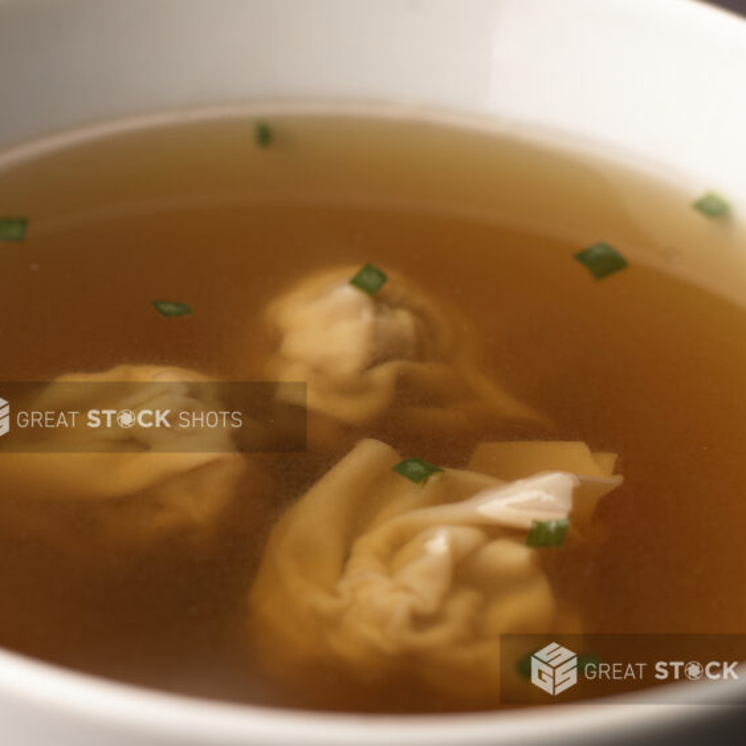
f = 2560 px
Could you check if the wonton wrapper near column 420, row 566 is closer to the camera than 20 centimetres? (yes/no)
no
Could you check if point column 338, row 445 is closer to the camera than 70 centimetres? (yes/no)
yes
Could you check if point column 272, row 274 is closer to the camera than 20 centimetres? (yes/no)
no
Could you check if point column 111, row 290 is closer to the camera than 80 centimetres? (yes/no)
yes
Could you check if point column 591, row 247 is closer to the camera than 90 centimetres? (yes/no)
yes
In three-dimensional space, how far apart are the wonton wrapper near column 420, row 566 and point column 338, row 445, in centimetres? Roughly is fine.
It comes to 3 centimetres.
